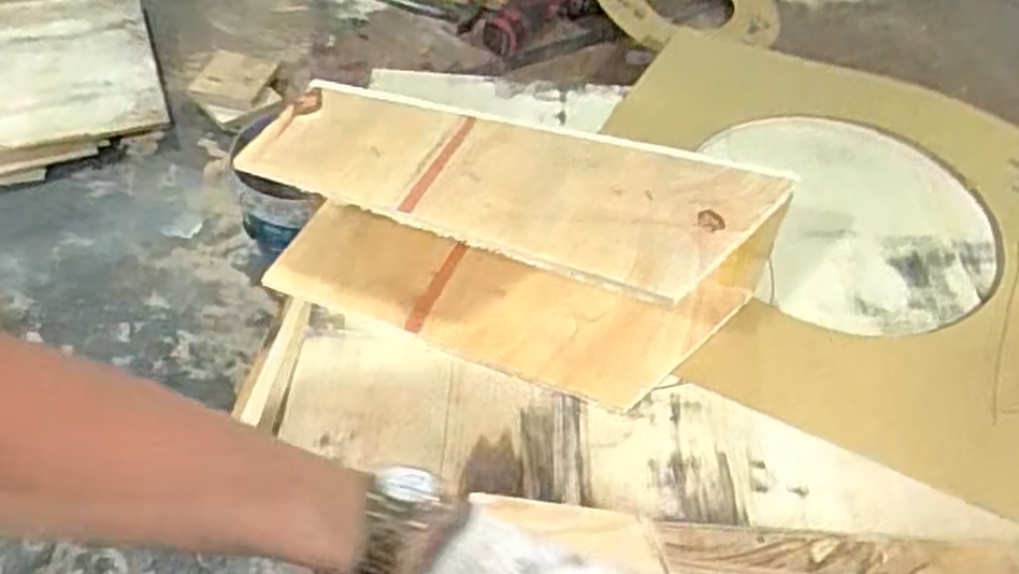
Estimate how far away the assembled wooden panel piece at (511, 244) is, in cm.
67.7
